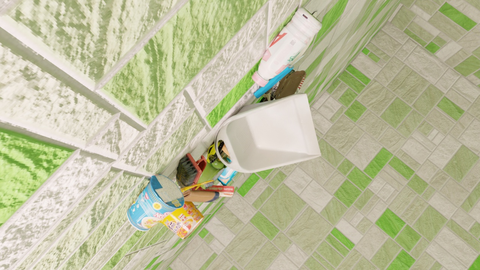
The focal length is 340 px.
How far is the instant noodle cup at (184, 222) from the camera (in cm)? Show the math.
Edges: (194, 204), (169, 229)
Physical size across the view ≈ 12.5 cm
Apparent size = sqrt((194 - 169)^2 + (229 - 204)^2) = 35 px
Distance from the camera = focal length * physical size / apparent size = 340 * 12.5 / 35 = 121.4 cm
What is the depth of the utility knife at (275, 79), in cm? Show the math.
Edges: (255, 96), (293, 65)
Physical size across the view ≈ 14.0 cm
Apparent size = sqrt((293 - 255)^2 + (96 - 65)^2) = 49 px
Distance from the camera = focal length * physical size / apparent size = 340 * 14.0 / 49 = 97.1 cm
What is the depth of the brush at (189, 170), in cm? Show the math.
Edges: (188, 152), (188, 186)
Physical size across the view ≈ 9.0 cm
Apparent size = 186 - 152 = 34 px
Distance from the camera = focal length * physical size / apparent size = 340 * 9.0 / 34 = 90.0 cm
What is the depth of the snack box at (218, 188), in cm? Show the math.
Edges: (195, 190), (233, 192)
Physical size across the view ≈ 14.2 cm
Apparent size = sqrt((233 - 195)^2 + (192 - 190)^2) = 38 px
Distance from the camera = focal length * physical size / apparent size = 340 * 14.2 / 38 = 127.1 cm
